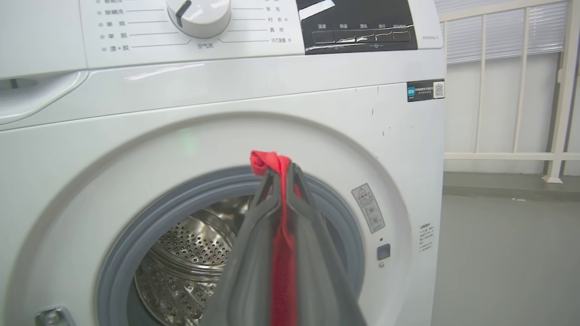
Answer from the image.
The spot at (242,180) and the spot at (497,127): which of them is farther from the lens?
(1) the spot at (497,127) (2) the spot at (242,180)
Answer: 1
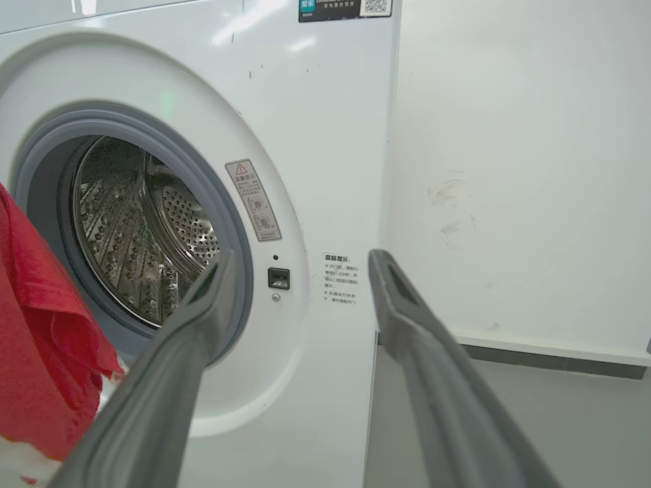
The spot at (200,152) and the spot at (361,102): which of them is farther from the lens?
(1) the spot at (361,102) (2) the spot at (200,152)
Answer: 2
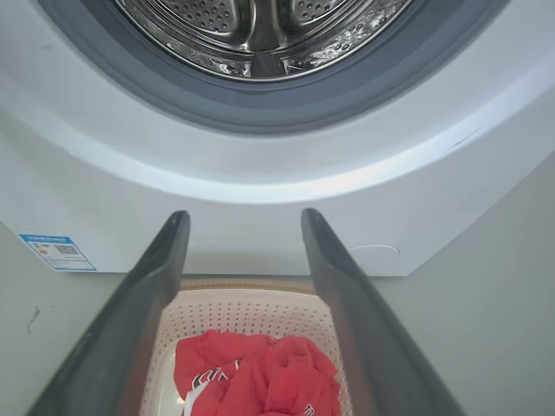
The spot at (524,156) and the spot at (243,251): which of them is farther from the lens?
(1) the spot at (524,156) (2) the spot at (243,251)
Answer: 2
